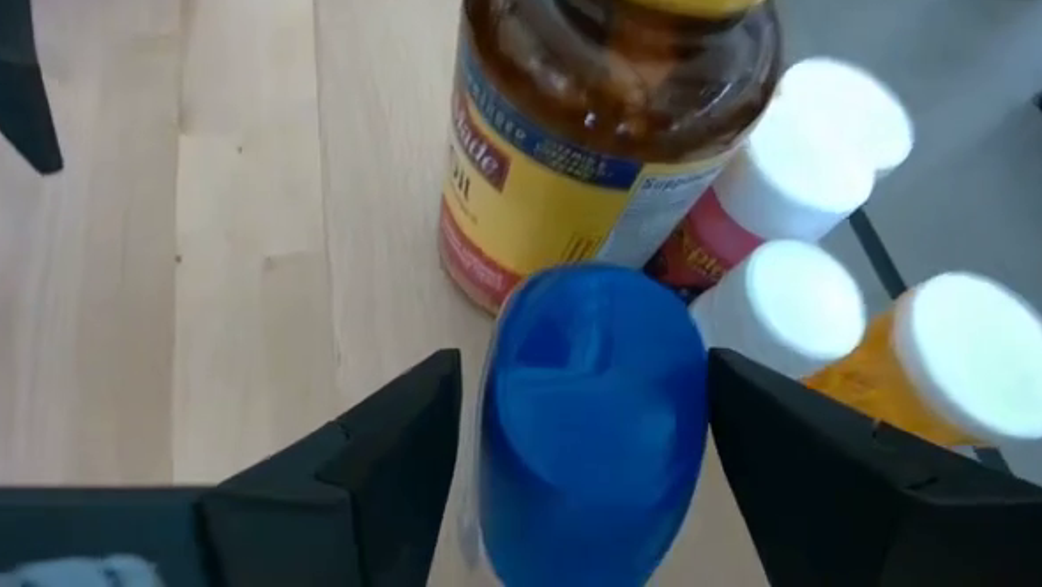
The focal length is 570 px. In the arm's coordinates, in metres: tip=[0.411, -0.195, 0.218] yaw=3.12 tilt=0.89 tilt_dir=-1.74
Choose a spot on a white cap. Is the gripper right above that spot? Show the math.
White cap: pixel (949, 370)
Spot straight below the gripper: (582, 368)
Gap right in the picture ≈ 0.102 m
Gap up in the picture ≈ 0.012 m
Picture right, in the arm's axes = (cos(yaw), sin(yaw)) = (cos(3.12), sin(3.12)) = (-1.000, 0.022)
Picture up, in the arm's axes = (-sin(yaw), cos(yaw)) = (-0.022, -1.000)
Move = gap right × picture right + gap up × picture up = 0.102 × (-1.000, 0.022) + 0.012 × (-0.022, -1.000) = (-0.102, -0.010) m
New position = tip + move = (0.411, -0.195) + (-0.102, -0.010) = (0.309, -0.205) m
Distance to move = √((-0.102)² + (-0.010)²) = 0.102 m
Lined up (within 0.02 m)? 0.102 ≥ 0.02, so no
